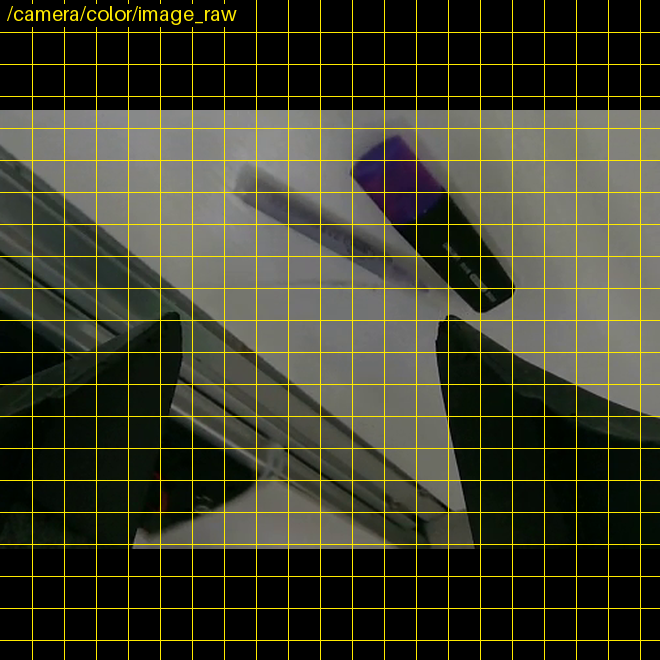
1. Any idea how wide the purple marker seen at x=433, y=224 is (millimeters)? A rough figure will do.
26 mm
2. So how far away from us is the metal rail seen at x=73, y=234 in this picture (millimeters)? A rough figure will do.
238 mm
